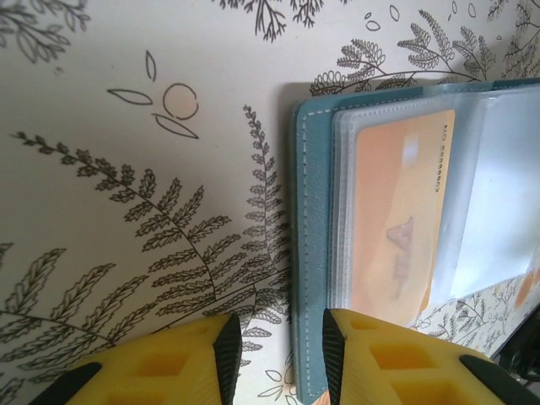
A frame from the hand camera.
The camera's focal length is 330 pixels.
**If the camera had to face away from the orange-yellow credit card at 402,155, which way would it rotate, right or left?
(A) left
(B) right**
A

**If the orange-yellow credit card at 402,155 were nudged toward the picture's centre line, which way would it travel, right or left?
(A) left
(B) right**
A

